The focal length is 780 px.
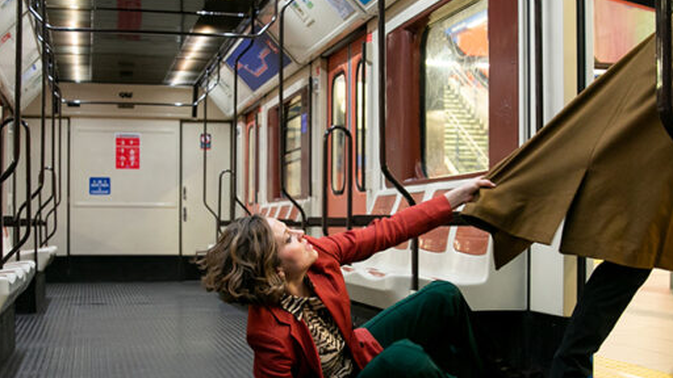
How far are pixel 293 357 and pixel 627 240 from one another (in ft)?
3.32

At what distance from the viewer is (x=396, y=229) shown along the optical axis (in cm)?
239

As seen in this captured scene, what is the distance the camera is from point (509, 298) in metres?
3.42

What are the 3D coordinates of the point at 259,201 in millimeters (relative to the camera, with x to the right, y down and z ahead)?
(-1027, 167, 10322)

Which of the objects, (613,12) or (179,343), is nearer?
(179,343)

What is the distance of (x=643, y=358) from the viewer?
3.96 meters

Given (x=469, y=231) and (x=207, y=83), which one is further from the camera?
(x=207, y=83)

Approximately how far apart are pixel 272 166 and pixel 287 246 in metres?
7.50

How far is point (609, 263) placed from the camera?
241 centimetres

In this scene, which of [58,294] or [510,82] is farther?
[58,294]

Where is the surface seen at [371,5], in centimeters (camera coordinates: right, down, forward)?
(24, -127, 538)

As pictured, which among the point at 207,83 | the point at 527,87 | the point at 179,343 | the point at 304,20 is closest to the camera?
the point at 527,87

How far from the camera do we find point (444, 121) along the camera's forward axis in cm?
497

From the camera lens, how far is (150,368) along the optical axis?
368 centimetres

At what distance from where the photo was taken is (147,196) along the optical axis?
1057 cm

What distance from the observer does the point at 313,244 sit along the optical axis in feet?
7.89

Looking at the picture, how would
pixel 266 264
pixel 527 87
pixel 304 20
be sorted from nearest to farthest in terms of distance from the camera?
pixel 266 264 < pixel 527 87 < pixel 304 20

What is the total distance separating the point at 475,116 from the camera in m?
4.72

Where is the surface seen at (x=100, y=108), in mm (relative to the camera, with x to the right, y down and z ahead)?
(-3218, -1102, 10539)

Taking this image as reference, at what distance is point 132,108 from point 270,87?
2552 millimetres

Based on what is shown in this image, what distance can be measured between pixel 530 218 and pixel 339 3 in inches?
144

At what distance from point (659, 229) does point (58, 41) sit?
803 centimetres

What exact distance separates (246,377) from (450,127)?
2230mm
